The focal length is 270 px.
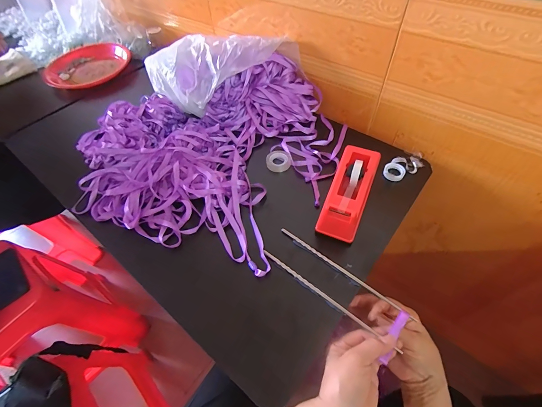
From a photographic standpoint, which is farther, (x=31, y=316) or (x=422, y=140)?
(x=31, y=316)

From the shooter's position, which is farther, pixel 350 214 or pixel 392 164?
pixel 392 164

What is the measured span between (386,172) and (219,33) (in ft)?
1.86

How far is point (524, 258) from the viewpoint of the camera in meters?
0.60

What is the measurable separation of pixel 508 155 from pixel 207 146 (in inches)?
21.57

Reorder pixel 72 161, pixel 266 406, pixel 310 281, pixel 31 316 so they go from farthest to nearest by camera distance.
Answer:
pixel 72 161, pixel 31 316, pixel 310 281, pixel 266 406

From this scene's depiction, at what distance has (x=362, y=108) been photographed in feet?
1.96

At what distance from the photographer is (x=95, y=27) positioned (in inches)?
34.47

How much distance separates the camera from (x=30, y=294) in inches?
28.67

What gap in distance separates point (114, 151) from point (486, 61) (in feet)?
2.13

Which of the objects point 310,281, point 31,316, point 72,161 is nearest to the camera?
point 310,281

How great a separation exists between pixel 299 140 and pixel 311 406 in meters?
0.45

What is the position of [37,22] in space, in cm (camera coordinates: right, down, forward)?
(-86.4, -67.0, 101.6)

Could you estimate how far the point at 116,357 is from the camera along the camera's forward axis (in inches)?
32.65

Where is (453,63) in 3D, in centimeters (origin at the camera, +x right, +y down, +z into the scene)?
(28.9, -22.2, 43.4)

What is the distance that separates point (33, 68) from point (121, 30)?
0.32 meters

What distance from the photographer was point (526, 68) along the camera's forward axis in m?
0.39

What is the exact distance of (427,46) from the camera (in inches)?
17.42

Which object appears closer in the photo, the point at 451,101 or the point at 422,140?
the point at 451,101

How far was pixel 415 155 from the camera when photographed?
1.782 ft

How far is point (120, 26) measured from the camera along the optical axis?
2.907 ft

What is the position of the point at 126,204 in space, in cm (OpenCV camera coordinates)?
(-25.1, 0.1, 47.5)

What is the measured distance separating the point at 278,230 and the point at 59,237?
117.6cm
